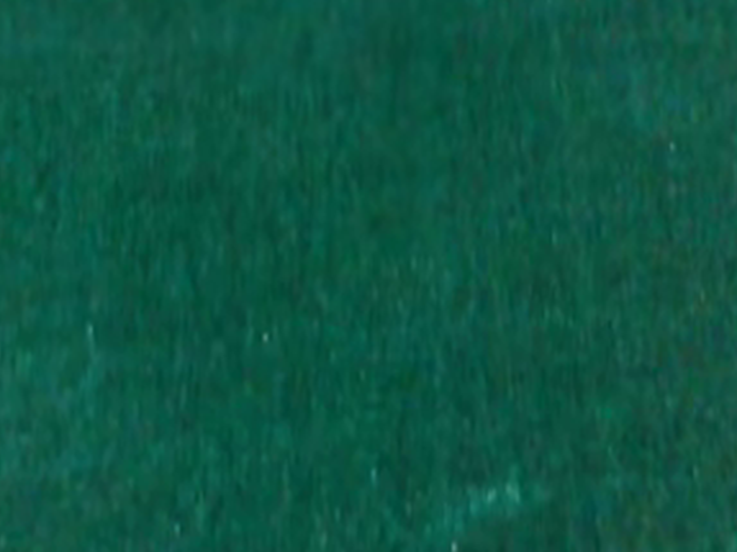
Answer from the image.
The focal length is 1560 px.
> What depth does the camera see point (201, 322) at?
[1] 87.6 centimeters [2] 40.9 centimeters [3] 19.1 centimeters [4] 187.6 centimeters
[2]
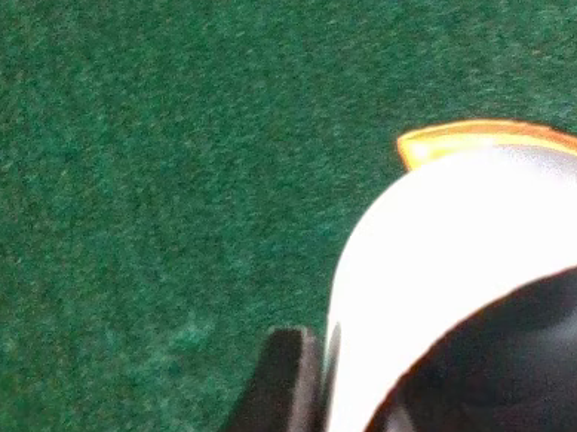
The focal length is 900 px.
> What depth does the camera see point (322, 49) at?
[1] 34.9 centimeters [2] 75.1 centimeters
[1]
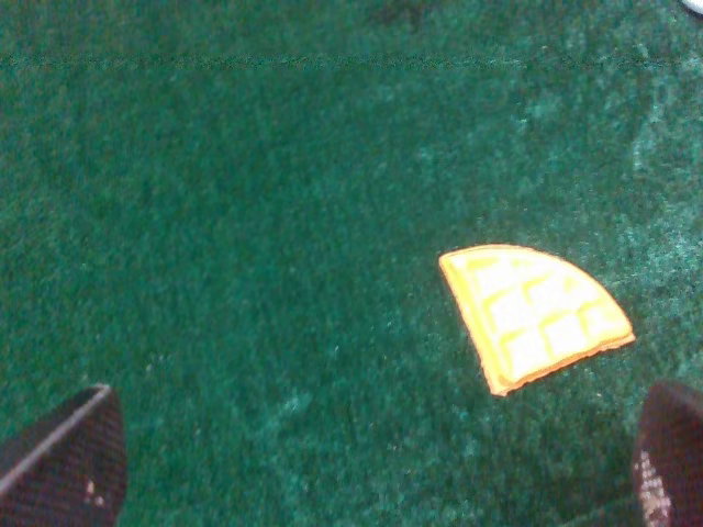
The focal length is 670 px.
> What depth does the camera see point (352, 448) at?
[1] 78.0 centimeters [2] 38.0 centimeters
[2]
